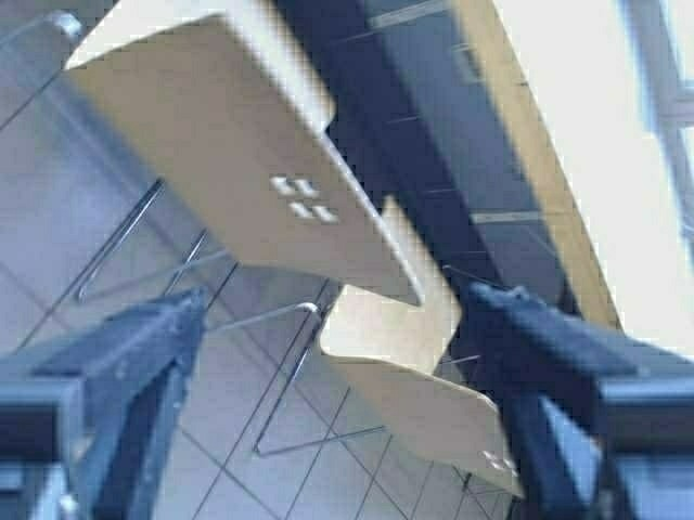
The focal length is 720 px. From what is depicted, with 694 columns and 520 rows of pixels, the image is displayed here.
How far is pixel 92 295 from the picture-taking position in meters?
1.336

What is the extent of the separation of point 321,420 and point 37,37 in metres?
1.024

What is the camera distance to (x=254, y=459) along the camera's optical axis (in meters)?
1.575

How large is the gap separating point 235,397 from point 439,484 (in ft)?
2.898

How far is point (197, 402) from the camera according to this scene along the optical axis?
1453mm

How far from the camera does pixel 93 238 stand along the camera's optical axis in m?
1.324

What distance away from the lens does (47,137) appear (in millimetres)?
1250

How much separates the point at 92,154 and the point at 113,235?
0.153 m

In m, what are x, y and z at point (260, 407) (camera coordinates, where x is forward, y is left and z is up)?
(1.584, 0.192, -0.282)

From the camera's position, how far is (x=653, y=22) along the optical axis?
1.374m

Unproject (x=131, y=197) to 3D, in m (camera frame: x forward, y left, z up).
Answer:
(1.376, 0.414, 0.158)

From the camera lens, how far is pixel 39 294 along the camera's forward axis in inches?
49.48

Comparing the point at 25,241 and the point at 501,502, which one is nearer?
the point at 25,241

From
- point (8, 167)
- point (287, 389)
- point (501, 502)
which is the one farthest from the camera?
point (501, 502)

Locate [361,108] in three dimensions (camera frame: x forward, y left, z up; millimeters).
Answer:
(1895, -35, 451)

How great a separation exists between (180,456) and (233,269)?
0.401 m

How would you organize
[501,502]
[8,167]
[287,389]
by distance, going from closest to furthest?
[8,167] → [287,389] → [501,502]

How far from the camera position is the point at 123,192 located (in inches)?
53.59

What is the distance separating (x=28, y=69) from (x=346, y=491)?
1200 mm

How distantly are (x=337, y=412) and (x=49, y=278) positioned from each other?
0.792m

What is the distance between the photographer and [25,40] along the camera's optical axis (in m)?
1.218

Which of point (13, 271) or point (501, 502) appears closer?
point (13, 271)
